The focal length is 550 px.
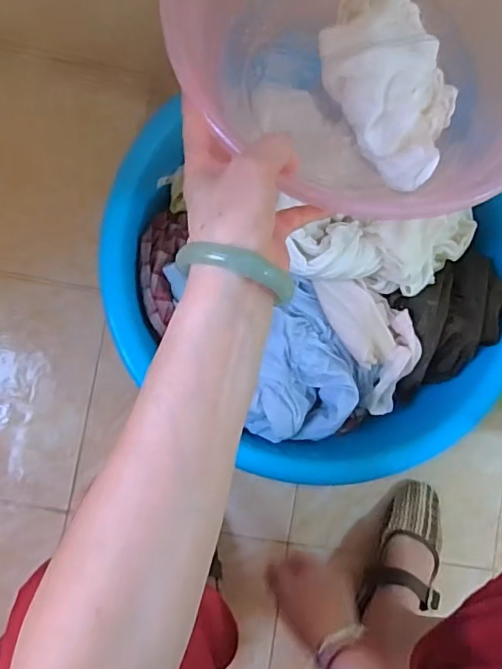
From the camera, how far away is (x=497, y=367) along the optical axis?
61.2 cm

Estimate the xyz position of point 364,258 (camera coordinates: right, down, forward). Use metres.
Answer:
(0.120, -0.080, 0.566)

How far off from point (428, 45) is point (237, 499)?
0.588m

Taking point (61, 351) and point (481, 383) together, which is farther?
point (61, 351)

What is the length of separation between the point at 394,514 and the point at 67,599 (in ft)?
1.878

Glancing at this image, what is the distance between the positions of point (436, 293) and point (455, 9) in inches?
11.24

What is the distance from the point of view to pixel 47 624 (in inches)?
9.95

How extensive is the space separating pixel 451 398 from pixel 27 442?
554 millimetres

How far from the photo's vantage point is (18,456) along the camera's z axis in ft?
2.469

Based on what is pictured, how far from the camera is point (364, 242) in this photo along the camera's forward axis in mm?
571

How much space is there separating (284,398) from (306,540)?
0.883ft

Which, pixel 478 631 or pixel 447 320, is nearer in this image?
pixel 478 631

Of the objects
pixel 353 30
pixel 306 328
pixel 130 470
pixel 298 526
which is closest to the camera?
pixel 130 470

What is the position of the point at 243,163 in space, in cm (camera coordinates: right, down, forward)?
(-0.3, -9.4, 30.2)

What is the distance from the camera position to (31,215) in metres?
0.767

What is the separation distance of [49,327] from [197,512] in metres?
0.559

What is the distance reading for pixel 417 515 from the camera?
28.71 inches

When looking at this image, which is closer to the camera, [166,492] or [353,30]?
[166,492]

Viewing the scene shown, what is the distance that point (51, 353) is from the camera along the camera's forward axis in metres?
0.767

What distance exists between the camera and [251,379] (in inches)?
11.85

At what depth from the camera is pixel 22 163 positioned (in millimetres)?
767

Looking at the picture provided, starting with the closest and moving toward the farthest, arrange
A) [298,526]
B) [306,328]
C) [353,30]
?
[353,30]
[306,328]
[298,526]

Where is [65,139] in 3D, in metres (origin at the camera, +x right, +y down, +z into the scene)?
(-0.251, -0.266, 0.762)
